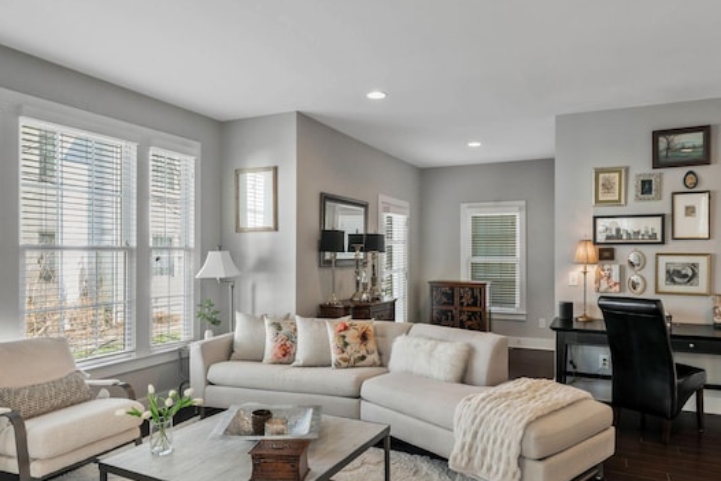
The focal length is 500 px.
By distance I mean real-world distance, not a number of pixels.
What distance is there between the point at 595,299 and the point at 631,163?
4.22 feet

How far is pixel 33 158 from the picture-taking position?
143 inches

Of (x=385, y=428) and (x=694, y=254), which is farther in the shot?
(x=694, y=254)

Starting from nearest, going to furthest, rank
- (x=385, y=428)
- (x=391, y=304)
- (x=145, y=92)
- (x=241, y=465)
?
(x=241, y=465) → (x=385, y=428) → (x=145, y=92) → (x=391, y=304)

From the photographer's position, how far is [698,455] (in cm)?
318

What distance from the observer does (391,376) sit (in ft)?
11.7

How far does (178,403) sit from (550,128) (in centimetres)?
446

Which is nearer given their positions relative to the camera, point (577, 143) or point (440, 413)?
point (440, 413)

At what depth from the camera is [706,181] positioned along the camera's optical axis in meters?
4.12

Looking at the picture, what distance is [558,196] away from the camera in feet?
15.5

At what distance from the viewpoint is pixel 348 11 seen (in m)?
2.79

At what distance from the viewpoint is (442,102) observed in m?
4.38

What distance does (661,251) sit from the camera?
425 cm

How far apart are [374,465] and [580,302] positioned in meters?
2.62

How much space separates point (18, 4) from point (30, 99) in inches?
34.4

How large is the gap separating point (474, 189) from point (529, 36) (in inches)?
178

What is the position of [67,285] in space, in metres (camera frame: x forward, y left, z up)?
(3.82, 2.16, -0.34)

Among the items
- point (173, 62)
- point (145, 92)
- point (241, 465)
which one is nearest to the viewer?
point (241, 465)

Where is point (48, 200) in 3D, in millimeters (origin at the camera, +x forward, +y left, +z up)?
(3694, 2215, 281)

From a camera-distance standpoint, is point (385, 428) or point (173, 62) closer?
point (385, 428)

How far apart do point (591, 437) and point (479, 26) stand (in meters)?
2.46

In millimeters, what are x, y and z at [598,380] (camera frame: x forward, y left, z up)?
(4447, -2214, -1300)

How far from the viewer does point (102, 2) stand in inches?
109
